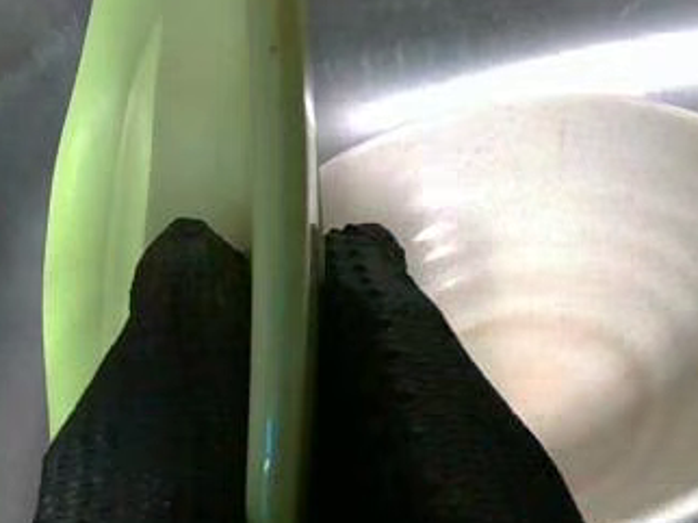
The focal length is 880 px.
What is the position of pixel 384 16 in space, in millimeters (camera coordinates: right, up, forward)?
(13, 91, 323)

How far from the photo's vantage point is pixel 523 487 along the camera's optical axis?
64 mm

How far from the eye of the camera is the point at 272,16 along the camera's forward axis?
6.9 cm

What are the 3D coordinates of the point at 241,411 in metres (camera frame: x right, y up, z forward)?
(-0.008, -0.011, 0.067)

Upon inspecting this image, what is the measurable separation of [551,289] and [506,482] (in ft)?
0.68

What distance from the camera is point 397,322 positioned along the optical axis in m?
0.07

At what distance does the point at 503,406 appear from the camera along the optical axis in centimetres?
7.0

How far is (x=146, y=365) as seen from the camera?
0.07m

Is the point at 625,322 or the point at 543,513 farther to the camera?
the point at 625,322

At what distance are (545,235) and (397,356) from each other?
21.0 cm

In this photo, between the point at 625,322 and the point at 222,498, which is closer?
the point at 222,498

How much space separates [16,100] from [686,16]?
243 mm

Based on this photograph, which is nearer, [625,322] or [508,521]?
[508,521]

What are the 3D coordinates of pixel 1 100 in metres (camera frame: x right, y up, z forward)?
(-0.127, 0.059, 0.301)

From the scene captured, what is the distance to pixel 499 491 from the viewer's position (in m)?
0.06

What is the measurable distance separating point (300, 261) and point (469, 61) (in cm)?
27.7

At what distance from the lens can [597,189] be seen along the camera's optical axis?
270 mm

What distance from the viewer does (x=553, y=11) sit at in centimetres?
32.3

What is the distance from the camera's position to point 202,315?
2.89 inches

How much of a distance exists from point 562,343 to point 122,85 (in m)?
0.14

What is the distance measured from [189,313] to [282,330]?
0.034ft
